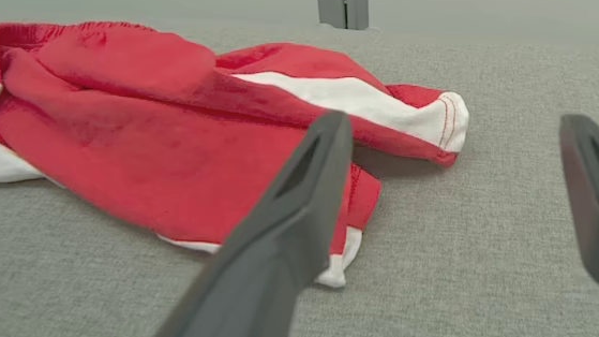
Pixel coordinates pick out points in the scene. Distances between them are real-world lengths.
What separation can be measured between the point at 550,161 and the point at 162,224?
207 millimetres

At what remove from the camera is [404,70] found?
0.396 m

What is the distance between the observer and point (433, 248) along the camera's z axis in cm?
25.6

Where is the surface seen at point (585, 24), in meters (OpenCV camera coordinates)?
(0.404, -0.201, 0.677)

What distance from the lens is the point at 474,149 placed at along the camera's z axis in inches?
12.13

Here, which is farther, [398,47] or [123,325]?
[398,47]

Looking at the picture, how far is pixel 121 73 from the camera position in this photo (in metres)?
0.304

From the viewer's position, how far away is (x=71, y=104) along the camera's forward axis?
0.311 m

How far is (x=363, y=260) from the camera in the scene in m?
0.258

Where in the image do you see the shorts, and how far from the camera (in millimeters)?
(146, 120), 285 millimeters

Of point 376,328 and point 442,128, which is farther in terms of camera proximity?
point 442,128

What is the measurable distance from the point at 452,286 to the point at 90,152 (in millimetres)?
194

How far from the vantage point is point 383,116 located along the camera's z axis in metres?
0.267

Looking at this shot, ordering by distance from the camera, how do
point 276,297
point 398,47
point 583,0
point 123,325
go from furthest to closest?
point 583,0
point 398,47
point 123,325
point 276,297

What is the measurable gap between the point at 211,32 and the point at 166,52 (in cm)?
17.7

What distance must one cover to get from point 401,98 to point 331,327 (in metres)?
0.140

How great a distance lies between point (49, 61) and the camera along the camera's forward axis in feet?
1.146

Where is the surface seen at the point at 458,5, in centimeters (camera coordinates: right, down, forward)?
(22.2, -23.0, 71.7)
